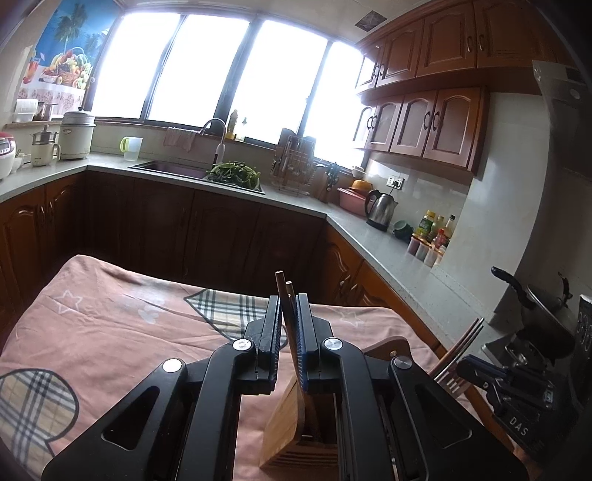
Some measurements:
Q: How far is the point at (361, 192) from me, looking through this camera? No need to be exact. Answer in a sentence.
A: The camera is 155 centimetres from the point at (361, 192).
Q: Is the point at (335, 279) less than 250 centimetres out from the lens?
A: Yes
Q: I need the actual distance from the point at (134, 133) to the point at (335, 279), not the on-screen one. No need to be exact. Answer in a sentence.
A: My estimate is 173 centimetres.
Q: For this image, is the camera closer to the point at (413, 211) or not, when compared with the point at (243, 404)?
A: No
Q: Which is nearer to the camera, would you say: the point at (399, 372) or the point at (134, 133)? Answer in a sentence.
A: Pretty sure it's the point at (399, 372).
